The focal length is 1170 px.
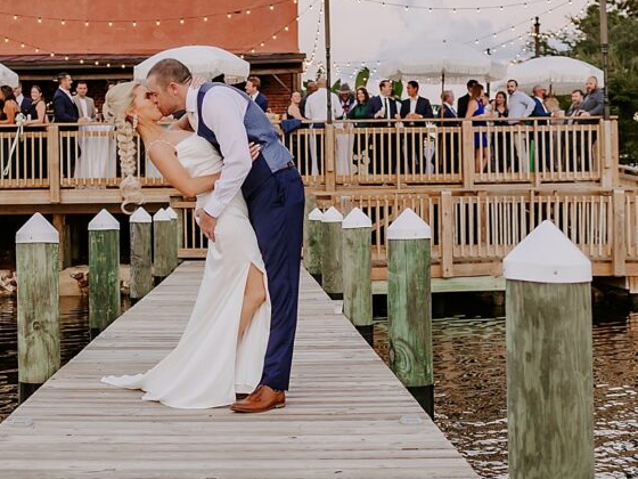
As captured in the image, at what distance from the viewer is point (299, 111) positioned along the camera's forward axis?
831 inches

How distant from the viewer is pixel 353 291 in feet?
33.8

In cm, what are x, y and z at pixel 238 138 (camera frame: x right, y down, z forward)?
(-40, -50, 584)

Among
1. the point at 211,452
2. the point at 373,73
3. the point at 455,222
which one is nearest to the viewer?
the point at 211,452

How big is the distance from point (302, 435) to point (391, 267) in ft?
8.15

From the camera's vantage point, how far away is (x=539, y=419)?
156 inches

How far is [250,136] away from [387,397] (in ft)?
5.10

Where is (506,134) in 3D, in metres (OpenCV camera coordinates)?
(3.08, -1.75, 19.65)

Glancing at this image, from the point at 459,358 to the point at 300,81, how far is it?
543 inches

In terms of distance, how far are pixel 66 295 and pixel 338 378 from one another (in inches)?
549

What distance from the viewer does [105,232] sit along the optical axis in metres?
10.3

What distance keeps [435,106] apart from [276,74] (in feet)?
11.8

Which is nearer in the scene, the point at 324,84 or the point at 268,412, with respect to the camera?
the point at 268,412

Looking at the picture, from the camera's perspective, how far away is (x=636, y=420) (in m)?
10.8

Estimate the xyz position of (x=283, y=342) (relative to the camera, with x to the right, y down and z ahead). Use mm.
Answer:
(-183, 521, 5948)

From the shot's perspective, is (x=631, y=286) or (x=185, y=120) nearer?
(x=185, y=120)

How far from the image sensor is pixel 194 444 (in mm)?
5201

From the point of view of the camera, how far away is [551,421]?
12.9 feet

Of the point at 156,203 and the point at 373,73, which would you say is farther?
the point at 373,73

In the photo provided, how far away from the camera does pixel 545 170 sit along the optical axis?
19500mm

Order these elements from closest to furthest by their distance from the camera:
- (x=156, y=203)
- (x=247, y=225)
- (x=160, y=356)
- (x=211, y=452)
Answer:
(x=211, y=452) → (x=247, y=225) → (x=160, y=356) → (x=156, y=203)

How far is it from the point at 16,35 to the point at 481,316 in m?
13.3

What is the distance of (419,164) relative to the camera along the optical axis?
768 inches
